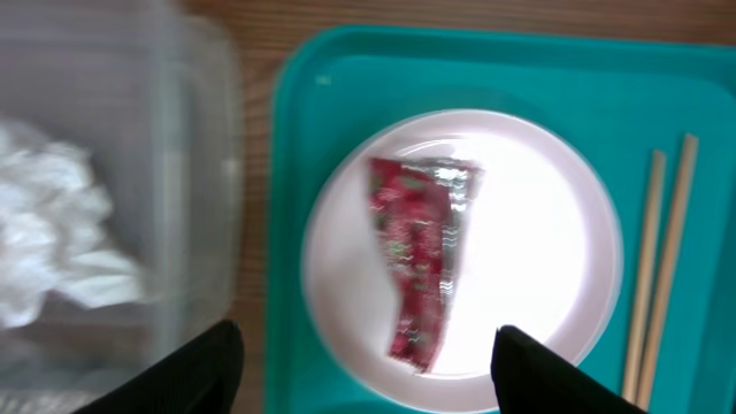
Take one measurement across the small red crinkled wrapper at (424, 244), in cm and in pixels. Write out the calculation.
Real span ≈ 13.6 cm
Edges: (424, 159), (424, 370)
Apparent span = 370 - 159 = 211 px
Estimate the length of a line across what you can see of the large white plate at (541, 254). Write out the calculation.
Real span ≈ 18.8 cm
Edges: (319, 334), (599, 182)
Apparent span = sqrt((599 - 319)^2 + (334 - 182)^2) = 319 px
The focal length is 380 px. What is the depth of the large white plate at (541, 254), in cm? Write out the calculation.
Distance = focal length * real span / apparent span = 380 * 18.8 / 319 = 22.4 cm
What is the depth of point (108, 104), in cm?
22.7
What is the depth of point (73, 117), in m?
0.229
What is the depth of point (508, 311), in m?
0.245
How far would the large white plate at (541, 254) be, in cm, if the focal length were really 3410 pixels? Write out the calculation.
Distance = focal length * real span / apparent span = 3410 * 18.8 / 319 = 201.0 cm
